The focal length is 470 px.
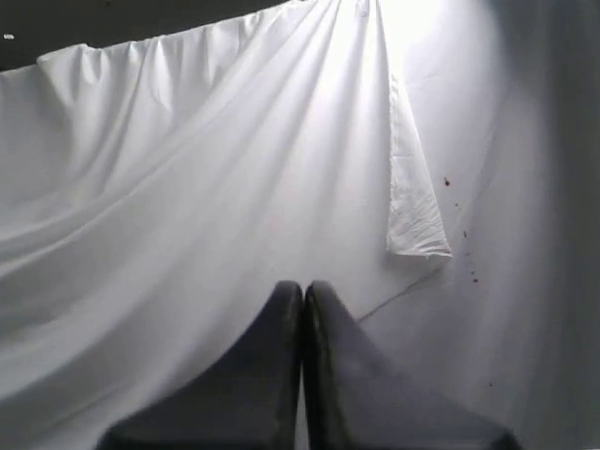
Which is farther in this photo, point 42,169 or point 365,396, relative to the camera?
point 42,169

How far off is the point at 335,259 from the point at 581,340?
59.4 cm

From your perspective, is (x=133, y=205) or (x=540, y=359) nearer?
(x=540, y=359)

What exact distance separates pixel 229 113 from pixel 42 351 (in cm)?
85.9

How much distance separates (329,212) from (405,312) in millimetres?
310

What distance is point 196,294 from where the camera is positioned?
50.58 inches

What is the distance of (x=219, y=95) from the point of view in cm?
124.3

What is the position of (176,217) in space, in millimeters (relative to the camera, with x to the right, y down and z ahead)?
(-334, -20, 1286)

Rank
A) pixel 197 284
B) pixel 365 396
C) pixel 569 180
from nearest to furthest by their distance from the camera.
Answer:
pixel 365 396, pixel 569 180, pixel 197 284

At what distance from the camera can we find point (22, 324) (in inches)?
55.10

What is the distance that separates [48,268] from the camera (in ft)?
4.442

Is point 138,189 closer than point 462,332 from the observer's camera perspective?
No

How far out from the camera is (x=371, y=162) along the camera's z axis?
117.6 centimetres

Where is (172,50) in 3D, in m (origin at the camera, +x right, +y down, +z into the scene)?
(-0.351, -0.480, 1.299)

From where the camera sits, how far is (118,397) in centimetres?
136.0

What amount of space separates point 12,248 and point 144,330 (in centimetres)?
45.3

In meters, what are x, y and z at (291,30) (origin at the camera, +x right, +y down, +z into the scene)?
(-0.022, -0.498, 1.205)

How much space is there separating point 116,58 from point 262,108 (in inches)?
18.03

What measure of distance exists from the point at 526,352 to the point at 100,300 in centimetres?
111.0

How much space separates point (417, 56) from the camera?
114.2 centimetres

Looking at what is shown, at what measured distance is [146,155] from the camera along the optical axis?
4.266 ft

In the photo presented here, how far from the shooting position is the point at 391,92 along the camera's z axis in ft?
3.758

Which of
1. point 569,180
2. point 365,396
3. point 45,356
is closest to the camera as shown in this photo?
point 365,396
